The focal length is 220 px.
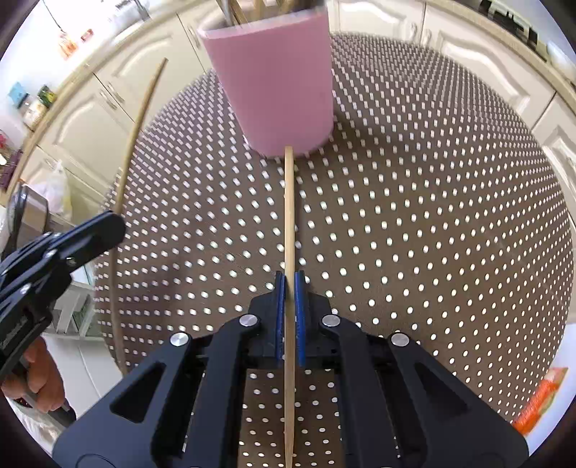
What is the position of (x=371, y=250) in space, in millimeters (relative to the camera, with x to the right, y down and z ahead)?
(53, 19, 138)

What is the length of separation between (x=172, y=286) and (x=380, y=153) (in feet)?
0.643

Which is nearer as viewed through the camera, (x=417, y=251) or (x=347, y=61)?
(x=417, y=251)

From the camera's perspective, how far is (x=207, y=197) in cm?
17.2

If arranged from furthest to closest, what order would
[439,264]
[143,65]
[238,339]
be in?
[143,65], [439,264], [238,339]

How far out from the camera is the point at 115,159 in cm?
83.8

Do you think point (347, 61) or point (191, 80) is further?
point (191, 80)

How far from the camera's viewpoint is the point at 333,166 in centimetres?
16.4

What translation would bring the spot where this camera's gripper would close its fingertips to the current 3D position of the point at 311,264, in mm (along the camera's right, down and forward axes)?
(13, -9, 11)

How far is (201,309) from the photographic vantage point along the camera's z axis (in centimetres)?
14.0

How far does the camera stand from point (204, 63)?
2.610 ft

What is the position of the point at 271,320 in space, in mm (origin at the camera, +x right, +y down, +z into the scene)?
(-7, 38, 81)

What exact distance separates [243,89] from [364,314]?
5.85 inches

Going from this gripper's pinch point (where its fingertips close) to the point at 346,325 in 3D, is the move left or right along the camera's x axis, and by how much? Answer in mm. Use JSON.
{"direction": "right", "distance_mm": 20}

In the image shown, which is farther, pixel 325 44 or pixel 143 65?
pixel 143 65

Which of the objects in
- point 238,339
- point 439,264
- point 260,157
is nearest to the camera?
point 238,339

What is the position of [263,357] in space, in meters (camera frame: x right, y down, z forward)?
(-0.008, 0.044, 0.063)

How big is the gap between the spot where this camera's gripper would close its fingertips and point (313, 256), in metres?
0.024

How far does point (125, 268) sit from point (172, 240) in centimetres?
6.3

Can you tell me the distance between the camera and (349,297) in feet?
0.425

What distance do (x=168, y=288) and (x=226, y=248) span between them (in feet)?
0.194

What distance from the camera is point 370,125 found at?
174 millimetres

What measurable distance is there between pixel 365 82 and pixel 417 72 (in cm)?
8.7

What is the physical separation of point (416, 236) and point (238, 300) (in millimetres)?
129

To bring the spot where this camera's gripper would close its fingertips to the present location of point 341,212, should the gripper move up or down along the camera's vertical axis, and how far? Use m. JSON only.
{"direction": "up", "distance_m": 0.043}

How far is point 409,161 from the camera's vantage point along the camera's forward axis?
156 mm

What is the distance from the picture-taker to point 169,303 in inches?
5.68
